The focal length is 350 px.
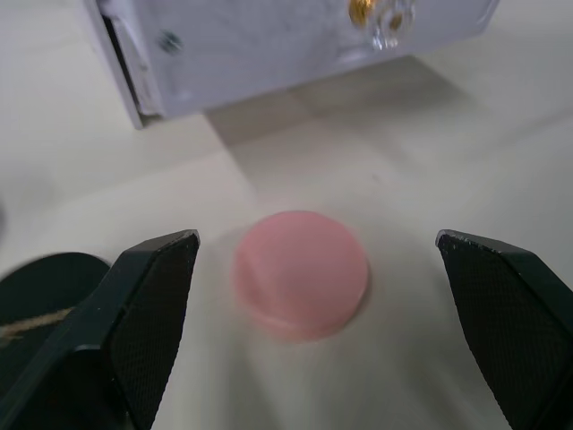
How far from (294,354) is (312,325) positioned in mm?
12

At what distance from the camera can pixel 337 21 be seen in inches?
4.93

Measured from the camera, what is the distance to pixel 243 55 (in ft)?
0.38

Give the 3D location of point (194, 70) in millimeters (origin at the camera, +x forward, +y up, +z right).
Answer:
(114, 46, -30)

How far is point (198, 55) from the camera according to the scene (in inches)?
4.36

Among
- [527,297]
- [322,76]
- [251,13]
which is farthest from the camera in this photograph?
[322,76]

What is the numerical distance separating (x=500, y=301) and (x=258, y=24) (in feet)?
0.34

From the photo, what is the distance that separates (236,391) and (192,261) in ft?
0.17

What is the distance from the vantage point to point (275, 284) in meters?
0.14

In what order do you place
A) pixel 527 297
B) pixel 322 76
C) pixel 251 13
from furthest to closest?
pixel 322 76, pixel 251 13, pixel 527 297

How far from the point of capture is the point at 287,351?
0.414 feet

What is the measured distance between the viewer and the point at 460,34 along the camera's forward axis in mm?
160

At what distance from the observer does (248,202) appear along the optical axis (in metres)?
0.17

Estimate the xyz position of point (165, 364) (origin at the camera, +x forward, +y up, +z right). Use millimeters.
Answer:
(73, -31, -25)

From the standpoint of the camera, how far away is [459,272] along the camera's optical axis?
89 millimetres

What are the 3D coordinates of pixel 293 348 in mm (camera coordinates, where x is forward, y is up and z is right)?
(127, -49, 3)

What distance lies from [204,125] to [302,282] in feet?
0.42

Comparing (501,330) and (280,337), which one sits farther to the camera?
(280,337)

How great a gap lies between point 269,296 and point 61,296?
71 mm

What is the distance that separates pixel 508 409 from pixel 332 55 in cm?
12.1

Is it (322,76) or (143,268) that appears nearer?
(143,268)

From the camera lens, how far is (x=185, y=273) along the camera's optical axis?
3.52 inches

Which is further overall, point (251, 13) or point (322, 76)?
point (322, 76)
